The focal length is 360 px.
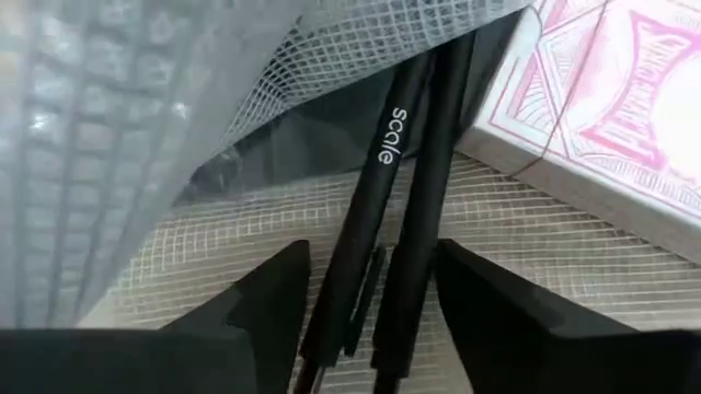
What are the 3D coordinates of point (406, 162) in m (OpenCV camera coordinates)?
(0.018, -0.011, 0.113)

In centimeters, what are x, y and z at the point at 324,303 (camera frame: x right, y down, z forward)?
(-0.6, 2.9, 9.5)

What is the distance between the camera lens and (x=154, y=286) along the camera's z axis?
109 millimetres

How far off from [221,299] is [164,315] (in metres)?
0.05

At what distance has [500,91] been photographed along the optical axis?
0.330 feet

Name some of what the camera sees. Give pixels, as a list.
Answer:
- clear grid-mesh plastic pouch [133,131]
- pink-patterned box [613,100]

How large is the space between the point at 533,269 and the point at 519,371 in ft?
0.15

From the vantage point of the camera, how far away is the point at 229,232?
4.36 inches

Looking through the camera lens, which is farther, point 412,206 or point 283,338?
point 412,206

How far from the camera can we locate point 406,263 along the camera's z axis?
0.10 metres

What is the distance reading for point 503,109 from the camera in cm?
10.0

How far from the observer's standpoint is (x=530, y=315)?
6.2 centimetres

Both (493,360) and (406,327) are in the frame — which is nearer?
(493,360)

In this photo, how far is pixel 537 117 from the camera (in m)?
0.10

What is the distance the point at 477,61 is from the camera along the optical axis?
0.374ft

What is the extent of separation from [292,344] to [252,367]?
0.03 metres

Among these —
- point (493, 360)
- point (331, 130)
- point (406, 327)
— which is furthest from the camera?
point (331, 130)

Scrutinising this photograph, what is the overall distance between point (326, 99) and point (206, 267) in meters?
0.07
